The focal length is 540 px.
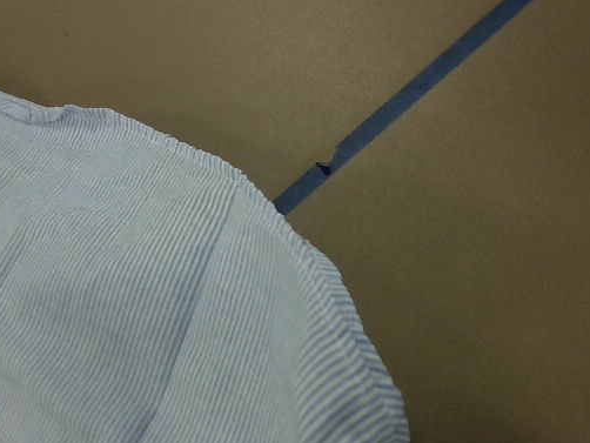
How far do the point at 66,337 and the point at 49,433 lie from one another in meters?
0.041

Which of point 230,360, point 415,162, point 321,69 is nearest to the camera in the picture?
point 230,360

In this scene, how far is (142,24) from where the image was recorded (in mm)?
317

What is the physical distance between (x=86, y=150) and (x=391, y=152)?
0.507ft

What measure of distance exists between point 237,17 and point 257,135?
76mm

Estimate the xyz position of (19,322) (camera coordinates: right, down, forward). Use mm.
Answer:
(-127, 46, 243)

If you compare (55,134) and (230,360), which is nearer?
(230,360)

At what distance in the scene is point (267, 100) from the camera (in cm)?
27.4

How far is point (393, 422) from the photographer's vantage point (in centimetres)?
15.8

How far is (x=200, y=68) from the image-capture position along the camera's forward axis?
0.293m

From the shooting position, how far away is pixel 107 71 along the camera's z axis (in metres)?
0.313

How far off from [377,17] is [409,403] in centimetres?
18.2

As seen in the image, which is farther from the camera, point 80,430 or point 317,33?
point 317,33

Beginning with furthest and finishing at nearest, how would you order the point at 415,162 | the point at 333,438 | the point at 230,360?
the point at 415,162, the point at 230,360, the point at 333,438

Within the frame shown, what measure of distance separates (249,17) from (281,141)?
8.0cm

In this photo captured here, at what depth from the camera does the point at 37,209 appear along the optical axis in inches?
10.36

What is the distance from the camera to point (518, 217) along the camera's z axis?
22.4cm

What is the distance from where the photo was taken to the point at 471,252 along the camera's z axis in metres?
0.224

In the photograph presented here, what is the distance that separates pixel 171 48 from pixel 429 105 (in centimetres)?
14.8

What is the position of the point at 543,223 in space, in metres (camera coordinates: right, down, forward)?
(0.099, 0.001, 0.221)

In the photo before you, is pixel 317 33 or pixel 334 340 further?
pixel 317 33

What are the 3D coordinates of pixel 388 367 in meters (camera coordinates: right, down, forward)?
(0.038, 0.059, 0.218)

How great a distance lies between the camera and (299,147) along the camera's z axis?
0.260 m
